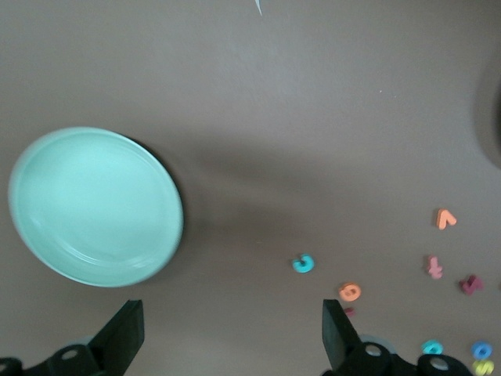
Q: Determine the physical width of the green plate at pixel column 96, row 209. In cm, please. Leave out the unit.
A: 22.0
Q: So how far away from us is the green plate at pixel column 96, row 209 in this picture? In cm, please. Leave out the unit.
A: 38.0
